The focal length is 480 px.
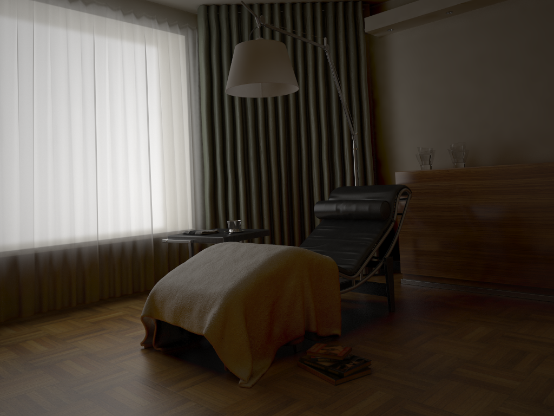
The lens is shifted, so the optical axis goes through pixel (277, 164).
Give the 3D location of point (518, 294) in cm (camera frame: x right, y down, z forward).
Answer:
(163, 87, 322)

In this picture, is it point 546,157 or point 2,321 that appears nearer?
point 2,321

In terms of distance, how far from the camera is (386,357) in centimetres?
224

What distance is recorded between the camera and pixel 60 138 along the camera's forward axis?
3.44 m

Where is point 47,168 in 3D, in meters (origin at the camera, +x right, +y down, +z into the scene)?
(-1.61, 0.02, 3.36)

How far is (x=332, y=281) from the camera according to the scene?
8.48 ft

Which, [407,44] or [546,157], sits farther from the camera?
[407,44]

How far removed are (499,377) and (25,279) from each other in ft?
9.40

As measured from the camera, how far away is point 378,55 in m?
4.47

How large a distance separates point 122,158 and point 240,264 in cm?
185

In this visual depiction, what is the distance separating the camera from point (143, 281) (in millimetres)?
3798

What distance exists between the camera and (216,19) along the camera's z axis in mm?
4285

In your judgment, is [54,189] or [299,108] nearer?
[54,189]

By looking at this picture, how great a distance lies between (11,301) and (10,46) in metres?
1.70

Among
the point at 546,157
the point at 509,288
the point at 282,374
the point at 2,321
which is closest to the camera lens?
the point at 282,374

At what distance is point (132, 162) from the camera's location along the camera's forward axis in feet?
12.6

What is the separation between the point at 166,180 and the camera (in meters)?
4.07

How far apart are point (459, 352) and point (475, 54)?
249 cm

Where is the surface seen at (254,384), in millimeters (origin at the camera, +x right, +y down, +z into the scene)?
(-96, 920, 2002)

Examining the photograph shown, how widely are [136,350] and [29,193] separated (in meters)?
1.42

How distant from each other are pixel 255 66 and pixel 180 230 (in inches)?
76.6

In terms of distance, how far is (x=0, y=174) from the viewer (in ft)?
10.2

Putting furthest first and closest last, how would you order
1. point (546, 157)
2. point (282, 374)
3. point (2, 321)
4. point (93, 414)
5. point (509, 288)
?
point (546, 157) → point (509, 288) → point (2, 321) → point (282, 374) → point (93, 414)
